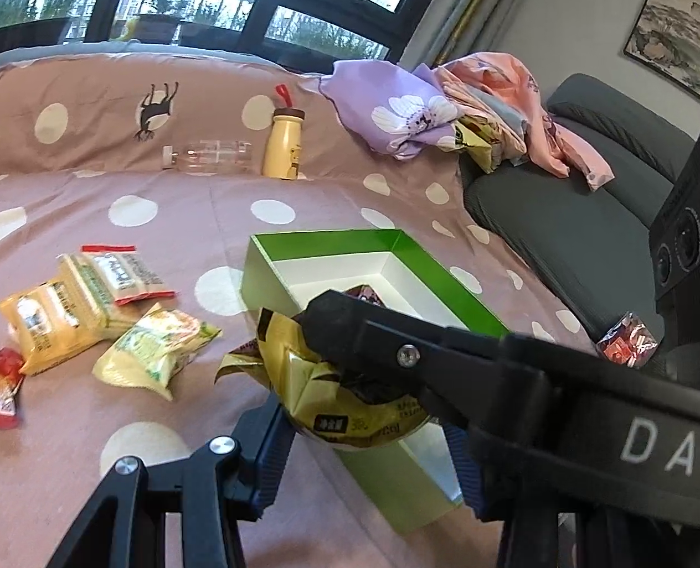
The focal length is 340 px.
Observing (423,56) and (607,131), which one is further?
(423,56)

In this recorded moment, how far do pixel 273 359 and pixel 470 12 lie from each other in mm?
1534

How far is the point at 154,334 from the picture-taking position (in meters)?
0.22

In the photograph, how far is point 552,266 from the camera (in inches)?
28.25

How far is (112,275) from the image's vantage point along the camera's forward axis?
24.9cm

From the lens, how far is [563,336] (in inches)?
22.48

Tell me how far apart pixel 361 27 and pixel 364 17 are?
46 millimetres

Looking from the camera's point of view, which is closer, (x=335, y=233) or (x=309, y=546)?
(x=309, y=546)

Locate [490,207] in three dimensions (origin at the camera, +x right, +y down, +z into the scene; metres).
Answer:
(0.379, -0.212, 0.848)

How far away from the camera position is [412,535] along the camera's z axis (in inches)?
7.58

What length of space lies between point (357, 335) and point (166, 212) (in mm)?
412

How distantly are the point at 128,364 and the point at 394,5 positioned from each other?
5.182 ft

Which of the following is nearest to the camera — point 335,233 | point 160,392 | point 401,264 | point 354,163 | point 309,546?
point 309,546

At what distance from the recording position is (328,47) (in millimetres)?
1203

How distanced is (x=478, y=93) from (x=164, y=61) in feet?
2.46

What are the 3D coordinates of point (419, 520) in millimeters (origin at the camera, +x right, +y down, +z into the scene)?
(41, 148, 171)

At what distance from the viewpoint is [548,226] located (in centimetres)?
75.0

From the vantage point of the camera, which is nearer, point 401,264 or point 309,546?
point 309,546

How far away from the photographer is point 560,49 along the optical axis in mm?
924

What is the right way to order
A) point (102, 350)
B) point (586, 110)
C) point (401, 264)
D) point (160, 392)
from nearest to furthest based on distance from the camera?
point (160, 392) < point (102, 350) < point (401, 264) < point (586, 110)

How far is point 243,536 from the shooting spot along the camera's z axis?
0.16 metres

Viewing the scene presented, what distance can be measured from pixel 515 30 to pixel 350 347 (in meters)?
1.65

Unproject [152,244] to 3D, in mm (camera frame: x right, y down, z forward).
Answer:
(-226, -46, 340)
